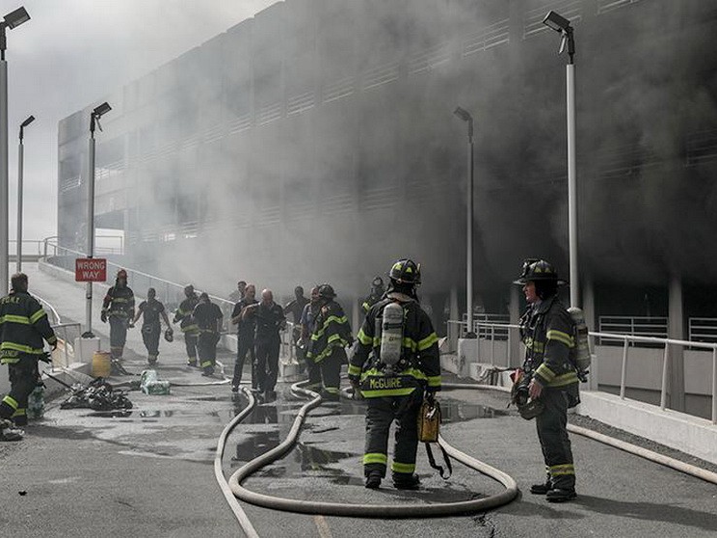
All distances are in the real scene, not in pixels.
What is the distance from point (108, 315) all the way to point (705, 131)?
10976 mm

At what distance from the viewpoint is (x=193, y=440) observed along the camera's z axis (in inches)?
296

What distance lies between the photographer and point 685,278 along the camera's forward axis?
1717cm

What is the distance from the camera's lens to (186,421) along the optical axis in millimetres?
8764

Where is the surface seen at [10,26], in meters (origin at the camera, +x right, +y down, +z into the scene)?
(-4.21, -2.93, 10.76)

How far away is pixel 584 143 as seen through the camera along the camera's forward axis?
1809 cm

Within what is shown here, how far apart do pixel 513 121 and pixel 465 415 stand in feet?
38.0

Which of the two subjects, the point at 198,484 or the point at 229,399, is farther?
the point at 229,399

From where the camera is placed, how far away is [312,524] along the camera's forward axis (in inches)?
177

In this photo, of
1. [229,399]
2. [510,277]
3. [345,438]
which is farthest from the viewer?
[510,277]

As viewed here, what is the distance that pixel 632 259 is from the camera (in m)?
17.9

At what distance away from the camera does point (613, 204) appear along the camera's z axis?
702 inches

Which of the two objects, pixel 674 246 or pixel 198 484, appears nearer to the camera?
pixel 198 484

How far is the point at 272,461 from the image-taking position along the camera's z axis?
20.3ft

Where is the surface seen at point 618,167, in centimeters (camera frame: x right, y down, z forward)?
(509, -199, 1755)

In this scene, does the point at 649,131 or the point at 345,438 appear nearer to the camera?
the point at 345,438

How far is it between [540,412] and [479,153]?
51.2 feet

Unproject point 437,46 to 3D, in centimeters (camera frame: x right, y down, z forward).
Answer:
(191, -539, 2171)

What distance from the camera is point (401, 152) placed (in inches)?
891

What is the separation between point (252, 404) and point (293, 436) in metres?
2.49

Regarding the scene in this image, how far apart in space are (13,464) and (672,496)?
14.5 ft

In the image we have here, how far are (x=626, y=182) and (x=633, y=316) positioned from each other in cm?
274

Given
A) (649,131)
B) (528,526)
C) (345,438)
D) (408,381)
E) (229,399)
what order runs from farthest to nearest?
(649,131)
(229,399)
(345,438)
(408,381)
(528,526)
